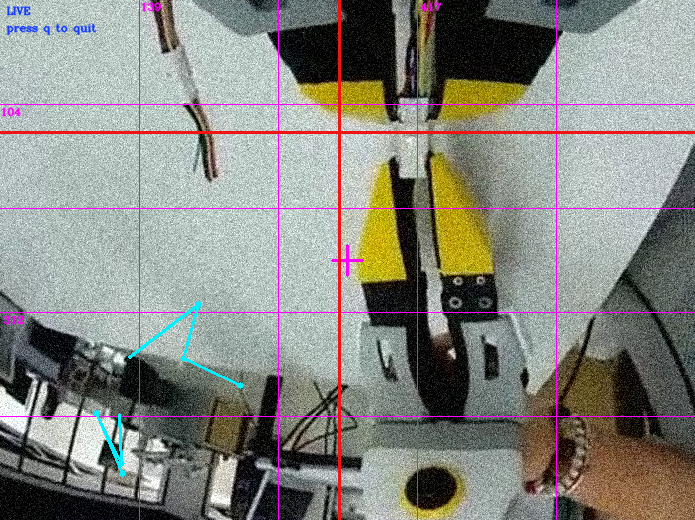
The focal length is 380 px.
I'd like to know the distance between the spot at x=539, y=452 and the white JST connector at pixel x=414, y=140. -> Roughly 19.4 centimetres.
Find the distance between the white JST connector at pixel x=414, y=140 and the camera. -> Roughly 13.3 centimetres.
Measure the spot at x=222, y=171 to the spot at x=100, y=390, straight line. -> Roughly 560.9 centimetres.
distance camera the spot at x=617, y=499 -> Roughly 19.4 centimetres.
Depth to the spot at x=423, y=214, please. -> Roughly 24.1 centimetres.
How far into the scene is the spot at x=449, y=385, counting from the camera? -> Roughly 18.8 centimetres.
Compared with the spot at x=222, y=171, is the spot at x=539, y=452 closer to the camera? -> Yes.
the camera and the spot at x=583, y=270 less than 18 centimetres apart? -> No.
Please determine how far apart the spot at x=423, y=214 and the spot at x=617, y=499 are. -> Roughly 26.4 centimetres.
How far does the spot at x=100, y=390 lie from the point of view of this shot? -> Roughly 431.5 centimetres.
